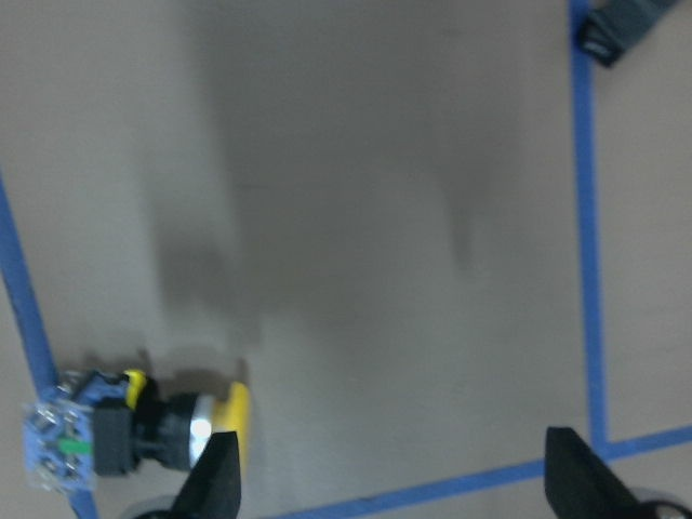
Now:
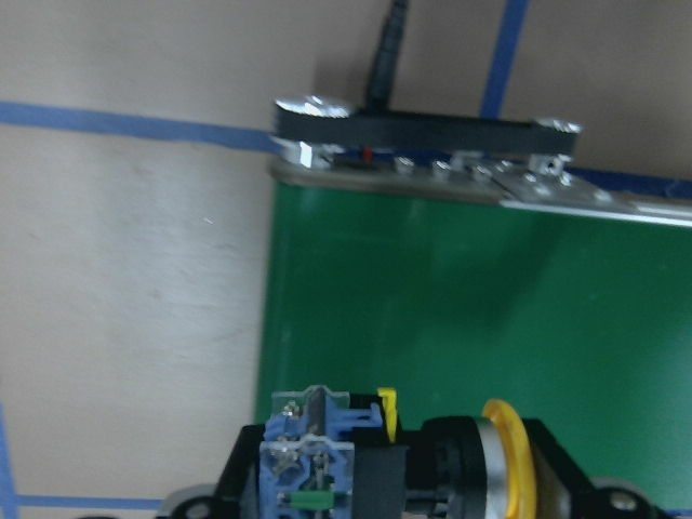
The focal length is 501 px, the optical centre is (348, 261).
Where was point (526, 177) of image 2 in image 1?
out of view
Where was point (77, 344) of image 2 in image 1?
out of view
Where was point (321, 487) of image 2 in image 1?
moved
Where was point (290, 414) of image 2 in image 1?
moved
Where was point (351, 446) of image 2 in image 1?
moved
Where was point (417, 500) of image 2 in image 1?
moved
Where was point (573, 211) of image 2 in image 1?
out of view
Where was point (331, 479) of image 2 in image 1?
moved
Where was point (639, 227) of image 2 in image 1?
out of view
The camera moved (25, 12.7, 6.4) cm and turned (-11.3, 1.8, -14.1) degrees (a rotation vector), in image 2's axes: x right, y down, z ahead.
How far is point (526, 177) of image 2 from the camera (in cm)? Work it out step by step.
In image 1: out of view, so can't triangulate
Depth by eye ≈ 20.5 cm
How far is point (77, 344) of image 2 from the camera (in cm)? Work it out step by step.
In image 1: out of view, so can't triangulate
Depth by eye ≈ 26.7 cm
